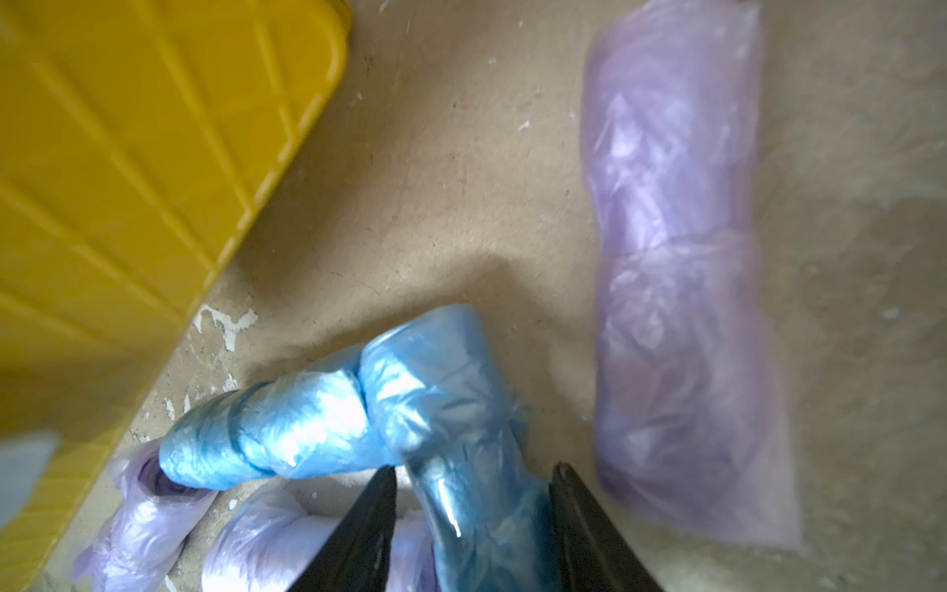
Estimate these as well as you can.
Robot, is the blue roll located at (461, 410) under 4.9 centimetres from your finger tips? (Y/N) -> Y.
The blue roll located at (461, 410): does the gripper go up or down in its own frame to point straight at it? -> Up.
